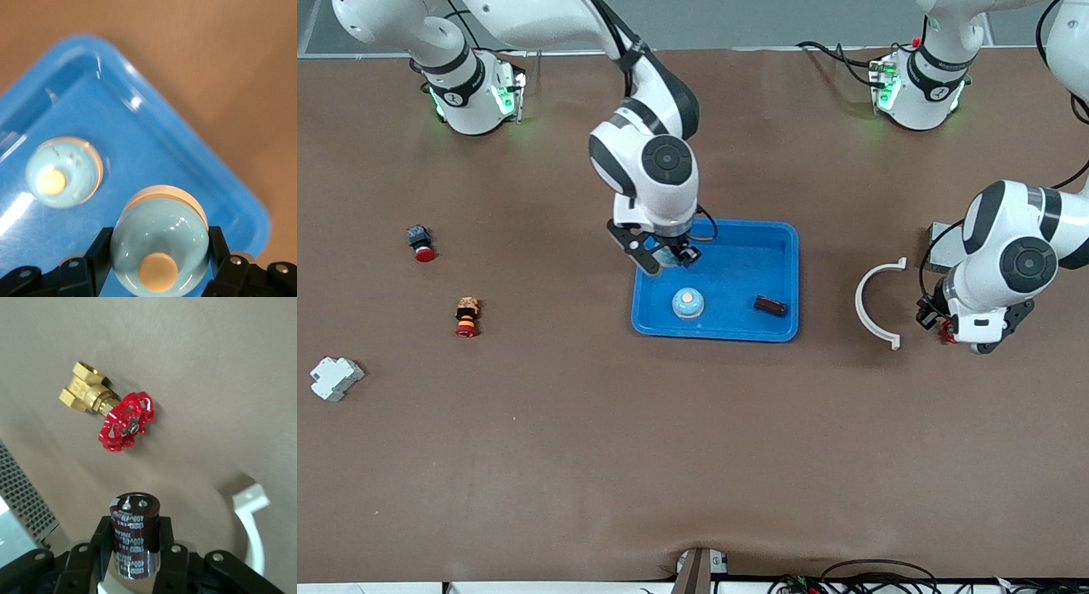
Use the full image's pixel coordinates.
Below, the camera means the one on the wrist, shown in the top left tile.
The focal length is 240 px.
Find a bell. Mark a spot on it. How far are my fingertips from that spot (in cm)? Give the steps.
Where the fingertips would meet: pixel (160, 236), depth ≈ 16.4 cm
Bell: pixel (159, 247), depth ≈ 11.8 cm
Ahead = object depth - fingertip depth = 11.8 - 16.4 = -4.6 cm
Right of the fingertips ≈ 0.3 cm
Down from the fingertips ≈ -1.1 cm
Straight-line distance = sqrt(ahead^2 + right^2 + down^2) = sqrt((-4.6)^2 + 0.3^2 + (-1.1)^2) = 4.7 cm
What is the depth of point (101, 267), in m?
0.127
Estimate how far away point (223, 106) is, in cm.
24.3
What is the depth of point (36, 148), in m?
0.226
